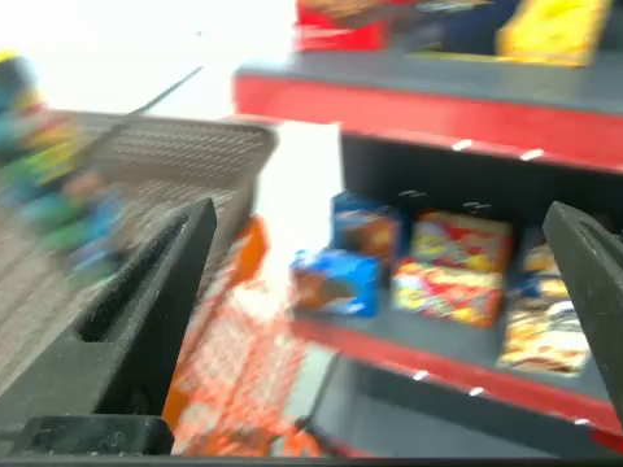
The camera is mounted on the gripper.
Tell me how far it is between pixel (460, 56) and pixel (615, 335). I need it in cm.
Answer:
around 39.1 centimetres
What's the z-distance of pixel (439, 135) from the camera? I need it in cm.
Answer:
around 37.7 centimetres
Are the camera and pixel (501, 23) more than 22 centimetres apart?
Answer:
yes
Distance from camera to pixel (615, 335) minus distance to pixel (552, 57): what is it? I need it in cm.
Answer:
around -29.9 centimetres
